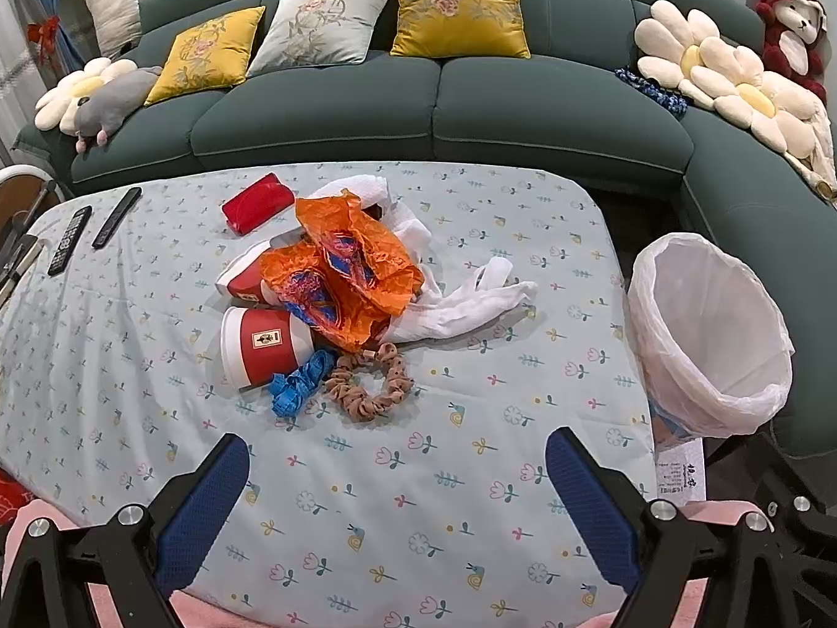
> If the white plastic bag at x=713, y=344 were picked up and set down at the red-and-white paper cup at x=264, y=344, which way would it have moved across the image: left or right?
left
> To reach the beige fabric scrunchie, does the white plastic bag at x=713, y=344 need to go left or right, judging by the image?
left
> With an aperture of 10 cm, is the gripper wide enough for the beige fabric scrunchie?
yep
